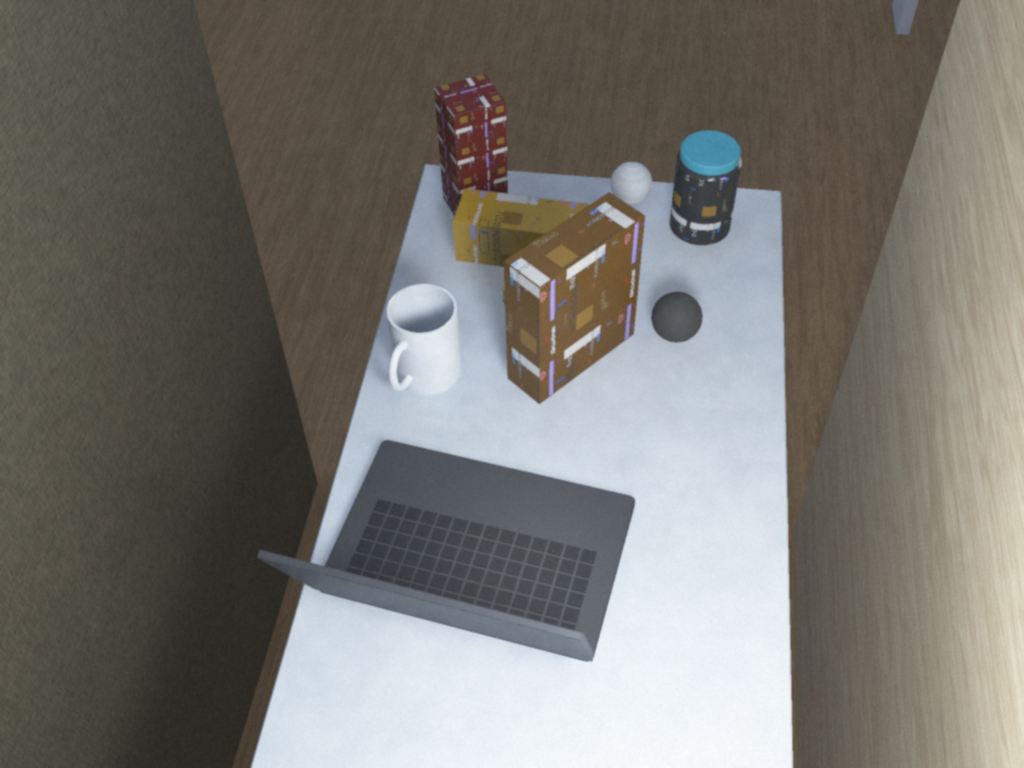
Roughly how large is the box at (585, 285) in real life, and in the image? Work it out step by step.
Actual size: about 20.7 cm
Edges: (506, 344), (642, 243)
Size in pixels = sqrt((642 - 506)^2 + (344 - 243)^2) = 169 px
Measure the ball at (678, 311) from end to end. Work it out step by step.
Actual size: about 6.4 cm
Edges: (665, 339), (688, 294)
Size in pixels = sqrt((688 - 665)^2 + (339 - 294)^2) = 51 px
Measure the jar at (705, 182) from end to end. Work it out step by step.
Actual size: about 15.8 cm
Edges: (695, 244), (714, 131)
Size in pixels = sqrt((714 - 695)^2 + (244 - 131)^2) = 115 px
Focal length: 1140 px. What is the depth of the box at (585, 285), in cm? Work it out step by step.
Depth = focal length * actual size / size in pixels = 1140 * 20.7 / 169 = 139.6 cm
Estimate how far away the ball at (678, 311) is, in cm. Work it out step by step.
Depth = focal length * actual size / size in pixels = 1140 * 6.4 / 51 = 143.1 cm
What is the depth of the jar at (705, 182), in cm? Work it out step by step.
Depth = focal length * actual size / size in pixels = 1140 * 15.8 / 115 = 156.6 cm
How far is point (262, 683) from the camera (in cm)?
219.2
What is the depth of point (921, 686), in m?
1.320
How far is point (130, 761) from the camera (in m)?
1.622
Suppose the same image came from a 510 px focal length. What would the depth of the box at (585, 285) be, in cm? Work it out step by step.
Depth = focal length * actual size / size in pixels = 510 * 20.7 / 169 = 62.5 cm
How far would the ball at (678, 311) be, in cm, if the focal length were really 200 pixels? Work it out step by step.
Depth = focal length * actual size / size in pixels = 200 * 6.4 / 51 = 25.1 cm
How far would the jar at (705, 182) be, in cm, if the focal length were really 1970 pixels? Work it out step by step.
Depth = focal length * actual size / size in pixels = 1970 * 15.8 / 115 = 270.7 cm
